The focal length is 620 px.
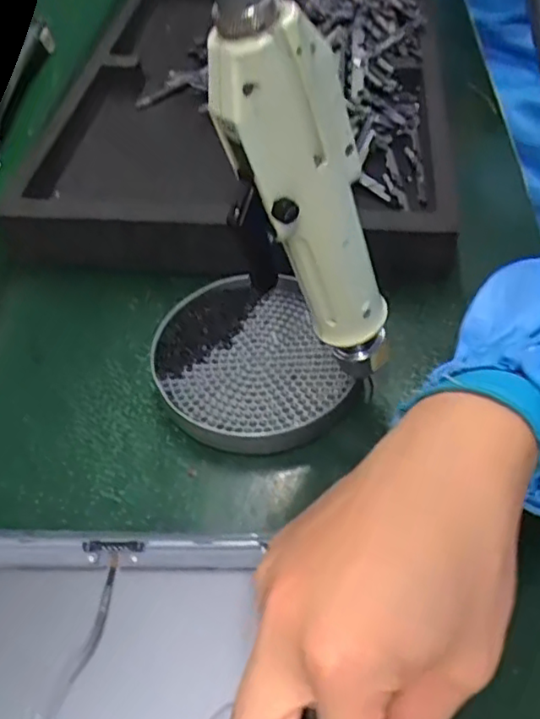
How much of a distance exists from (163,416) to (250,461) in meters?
0.06

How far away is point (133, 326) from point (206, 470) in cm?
11.7

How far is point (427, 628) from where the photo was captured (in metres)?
0.17

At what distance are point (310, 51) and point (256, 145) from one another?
3.3 cm

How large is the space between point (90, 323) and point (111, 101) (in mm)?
208

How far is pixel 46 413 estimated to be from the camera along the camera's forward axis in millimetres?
343

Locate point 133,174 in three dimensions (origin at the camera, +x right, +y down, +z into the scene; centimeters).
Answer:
(-9.5, -12.9, 43.2)

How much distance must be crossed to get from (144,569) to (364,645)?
12.6 cm

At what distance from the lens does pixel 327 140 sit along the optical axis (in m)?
0.22

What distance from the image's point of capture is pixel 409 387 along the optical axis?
0.34m

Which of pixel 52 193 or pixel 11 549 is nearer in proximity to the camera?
pixel 11 549

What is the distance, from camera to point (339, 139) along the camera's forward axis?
22.3cm

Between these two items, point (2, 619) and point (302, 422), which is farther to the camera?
point (302, 422)

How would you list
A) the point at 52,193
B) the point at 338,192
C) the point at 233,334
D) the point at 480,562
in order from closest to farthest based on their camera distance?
the point at 480,562, the point at 338,192, the point at 233,334, the point at 52,193

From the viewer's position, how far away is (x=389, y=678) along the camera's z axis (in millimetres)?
172

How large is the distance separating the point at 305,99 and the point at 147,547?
0.19m

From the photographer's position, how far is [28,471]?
31.9 cm

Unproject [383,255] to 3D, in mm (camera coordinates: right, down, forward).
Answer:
(68, -62, 371)

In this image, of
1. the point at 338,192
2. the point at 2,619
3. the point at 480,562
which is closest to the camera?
the point at 480,562

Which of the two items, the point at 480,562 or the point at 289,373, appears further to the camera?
the point at 289,373

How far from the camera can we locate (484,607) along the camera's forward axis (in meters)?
0.18

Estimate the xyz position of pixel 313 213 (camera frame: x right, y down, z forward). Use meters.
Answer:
(0.016, -0.054, 0.229)

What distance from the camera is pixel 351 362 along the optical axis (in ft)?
1.01
